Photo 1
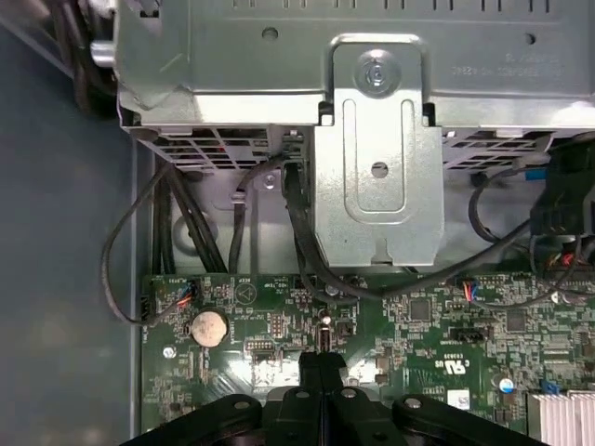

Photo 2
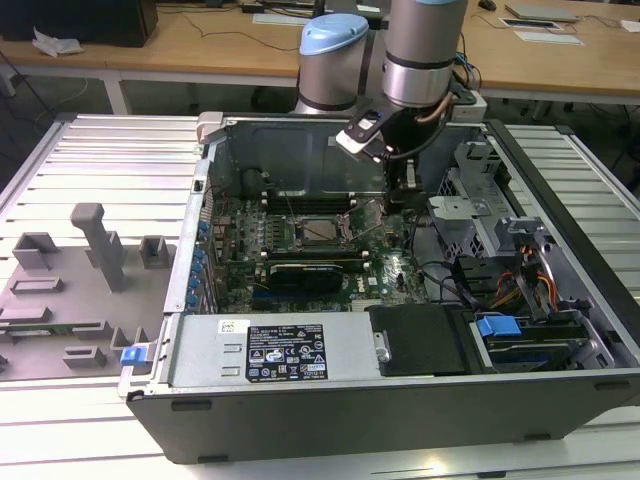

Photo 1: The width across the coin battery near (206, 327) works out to 0.020m.
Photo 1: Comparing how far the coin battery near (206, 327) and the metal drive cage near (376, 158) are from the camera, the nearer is the metal drive cage.
